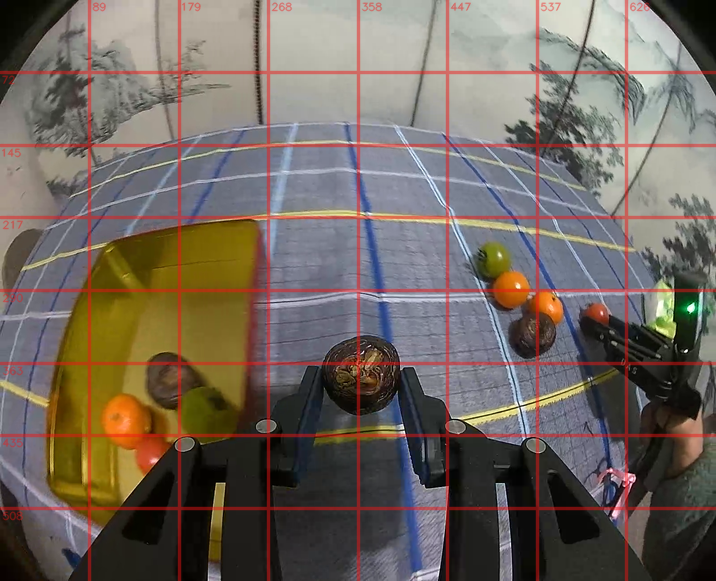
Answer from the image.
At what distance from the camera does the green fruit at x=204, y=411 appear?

0.134 m

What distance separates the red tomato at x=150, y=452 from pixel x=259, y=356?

0.103 m

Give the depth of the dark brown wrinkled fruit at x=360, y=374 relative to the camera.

0.106 m

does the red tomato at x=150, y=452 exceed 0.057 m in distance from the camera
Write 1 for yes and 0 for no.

1

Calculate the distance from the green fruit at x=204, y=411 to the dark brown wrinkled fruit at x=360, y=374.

0.102 m

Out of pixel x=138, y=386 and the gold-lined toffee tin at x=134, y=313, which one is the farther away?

the gold-lined toffee tin at x=134, y=313

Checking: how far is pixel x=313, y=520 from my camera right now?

0.129 m

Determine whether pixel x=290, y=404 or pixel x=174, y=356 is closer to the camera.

pixel x=290, y=404

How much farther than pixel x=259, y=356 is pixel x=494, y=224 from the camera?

0.146 m

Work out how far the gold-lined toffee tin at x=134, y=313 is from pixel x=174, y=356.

0.095 m

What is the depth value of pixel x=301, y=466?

0.068 m

